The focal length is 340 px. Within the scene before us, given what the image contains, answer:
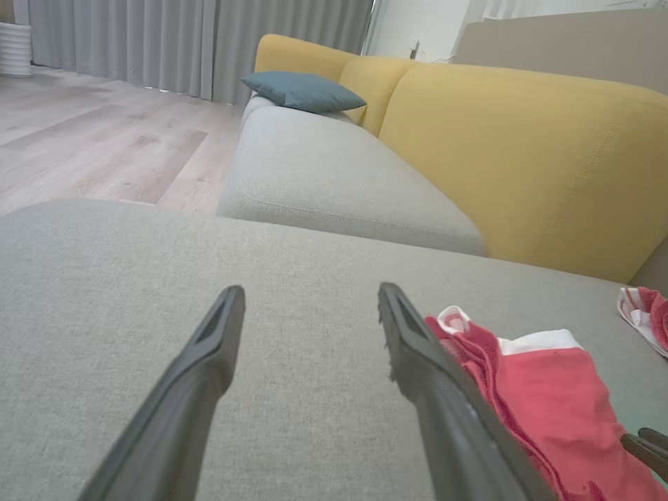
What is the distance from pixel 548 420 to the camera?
0.714 ft

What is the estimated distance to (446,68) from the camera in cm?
124.7

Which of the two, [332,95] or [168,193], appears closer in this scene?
[168,193]

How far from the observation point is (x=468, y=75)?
42.45 inches

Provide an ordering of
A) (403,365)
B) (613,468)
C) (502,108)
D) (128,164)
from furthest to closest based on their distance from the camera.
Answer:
(128,164) → (502,108) → (613,468) → (403,365)

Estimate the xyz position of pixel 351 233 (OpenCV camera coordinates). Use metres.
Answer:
(0.033, -0.032, 0.661)

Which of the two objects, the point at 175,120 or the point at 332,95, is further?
the point at 175,120

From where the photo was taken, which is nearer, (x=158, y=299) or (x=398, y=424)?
(x=398, y=424)

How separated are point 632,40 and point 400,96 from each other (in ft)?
2.51

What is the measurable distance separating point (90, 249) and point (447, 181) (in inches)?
36.13

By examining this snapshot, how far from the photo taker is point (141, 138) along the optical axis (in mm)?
1795

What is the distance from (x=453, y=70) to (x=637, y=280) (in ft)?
2.75

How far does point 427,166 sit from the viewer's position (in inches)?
44.76

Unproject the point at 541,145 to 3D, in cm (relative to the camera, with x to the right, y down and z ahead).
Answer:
(41.7, -21.2, 71.4)

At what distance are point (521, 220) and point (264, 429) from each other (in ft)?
2.32

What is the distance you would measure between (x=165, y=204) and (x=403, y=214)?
2.997 feet

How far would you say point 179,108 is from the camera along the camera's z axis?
2721 mm

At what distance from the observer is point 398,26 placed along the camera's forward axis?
2.57 metres

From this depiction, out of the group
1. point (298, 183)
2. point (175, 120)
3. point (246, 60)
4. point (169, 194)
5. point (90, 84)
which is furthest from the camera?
point (246, 60)

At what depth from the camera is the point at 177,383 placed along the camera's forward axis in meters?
0.07

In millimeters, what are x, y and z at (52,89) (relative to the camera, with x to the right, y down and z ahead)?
(-2039, -1178, 2300)

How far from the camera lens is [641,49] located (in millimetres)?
875

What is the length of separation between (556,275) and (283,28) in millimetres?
3540
